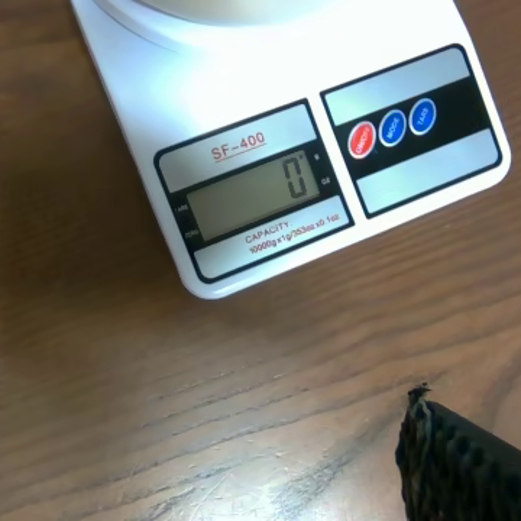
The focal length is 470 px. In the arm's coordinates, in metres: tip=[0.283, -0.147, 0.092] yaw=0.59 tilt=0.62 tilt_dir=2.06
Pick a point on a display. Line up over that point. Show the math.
Display: pixel (277, 185)
Where the gripper would land: (176, 380)
Error right in the image: about 0.038 m
Error up in the image: about 0.078 m
Image right, in the arm's axes = (cos(yaw), sin(yaw)) = (cos(0.59), sin(0.59)) = (0.831, 0.556)
Image up, in the arm's axes = (-sin(yaw), cos(yaw)) = (-0.556, 0.831)
Move = error right * image right + error up * image up = 0.038 * (0.831, 0.556) + 0.078 * (-0.556, 0.831) = (-0.012, 0.086) m
Target = tip + move = (0.283, -0.147) + (-0.012, 0.086) = (0.271, -0.061) m
Length of the move = sqrt((-0.012)^2 + 0.086^2) = 0.087 m
Lined up to begin with (within 0.02 m)? 0.087 >= 0.02, so no
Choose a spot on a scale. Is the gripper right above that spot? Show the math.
Scale: pixel (310, 122)
Where the gripper would land: (176, 380)
Error right in the image: about 0.052 m
Error up in the image: about 0.104 m
Image right, in the arm's axes = (cos(yaw), sin(yaw)) = (cos(0.59), sin(0.59)) = (0.831, 0.556)
Image up, in the arm's axes = (-sin(yaw), cos(yaw)) = (-0.556, 0.831)
Move = error right * image right + error up * image up = 0.052 * (0.831, 0.556) + 0.104 * (-0.556, 0.831) = (-0.015, 0.115) m
Target = tip + move = (0.283, -0.147) + (-0.015, 0.115) = (0.268, -0.032) m
Length of the move = sqrt((-0.015)^2 + 0.115^2) = 0.116 m
Lined up (within 0.02 m)? 0.116 >= 0.02, so no
